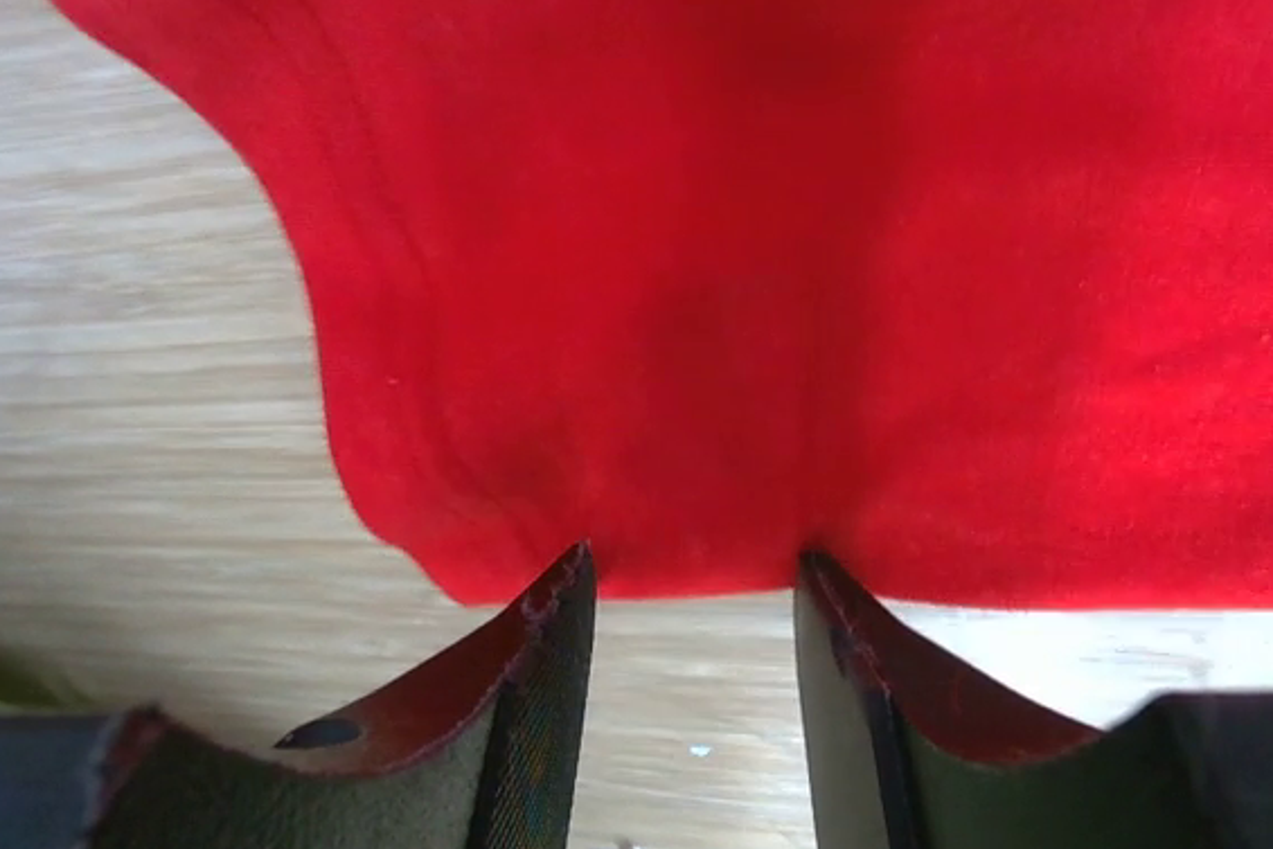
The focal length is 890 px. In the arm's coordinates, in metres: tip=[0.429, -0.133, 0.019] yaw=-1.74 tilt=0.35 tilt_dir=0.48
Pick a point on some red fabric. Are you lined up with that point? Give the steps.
Red fabric: pixel (981, 253)
Going straight down, the gripper lands at: (709, 544)
Error right in the image ≈ 0.036 m
Error up in the image ≈ 0.057 m
Image right, in the arm's axes = (cos(yaw), sin(yaw)) = (cos(-1.74), sin(-1.74)) = (-0.168, -0.986)
Image up, in the arm's axes = (-sin(yaw), cos(yaw)) = (0.986, -0.168)
Move = error right × image right + error up × image up = 0.036 × (-0.168, -0.986) + 0.057 × (0.986, -0.168) = (0.050, -0.045) m
Target = tip + move = (0.429, -0.133) + (0.050, -0.045) = (0.479, -0.178) m
Length of the move = √(0.050² + (-0.045)²) = 0.067 m
Lined up (within 0.02 m)? 0.067 ≥ 0.02, so no
